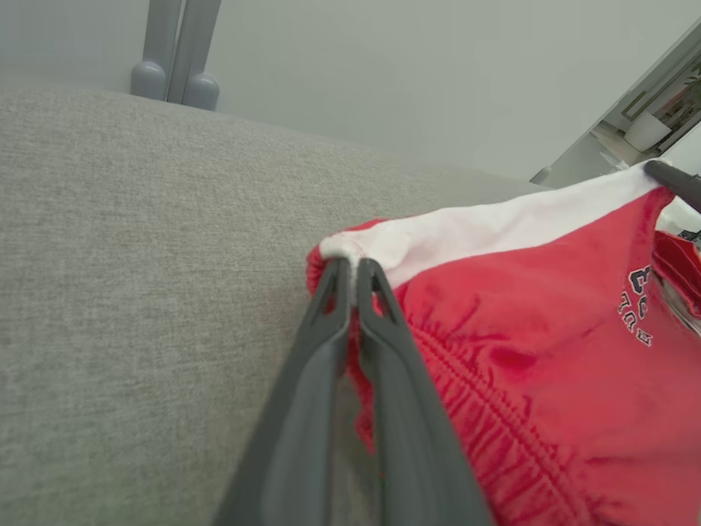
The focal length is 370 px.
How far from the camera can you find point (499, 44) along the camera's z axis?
2.035 ft

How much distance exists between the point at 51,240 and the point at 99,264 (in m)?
0.02

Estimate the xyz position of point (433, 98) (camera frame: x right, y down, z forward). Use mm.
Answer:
(152, -303, 664)

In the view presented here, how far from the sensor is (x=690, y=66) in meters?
3.35

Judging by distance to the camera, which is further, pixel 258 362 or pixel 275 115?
pixel 275 115

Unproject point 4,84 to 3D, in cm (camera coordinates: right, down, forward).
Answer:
(-16.0, -8.2, 15.5)

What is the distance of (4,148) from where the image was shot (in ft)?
0.43

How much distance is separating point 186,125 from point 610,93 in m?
1.02

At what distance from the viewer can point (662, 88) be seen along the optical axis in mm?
3561

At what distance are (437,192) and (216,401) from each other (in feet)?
0.74

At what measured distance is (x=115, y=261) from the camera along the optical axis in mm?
120

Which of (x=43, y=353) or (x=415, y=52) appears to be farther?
(x=415, y=52)

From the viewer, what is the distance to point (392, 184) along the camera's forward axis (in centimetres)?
25.7

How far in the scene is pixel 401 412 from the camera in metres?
0.07

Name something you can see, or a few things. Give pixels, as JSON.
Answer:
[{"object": "gathered waistband", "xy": [484, 413]}]

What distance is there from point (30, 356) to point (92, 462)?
0.03 m

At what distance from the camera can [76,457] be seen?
0.08m

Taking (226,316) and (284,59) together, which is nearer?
(226,316)
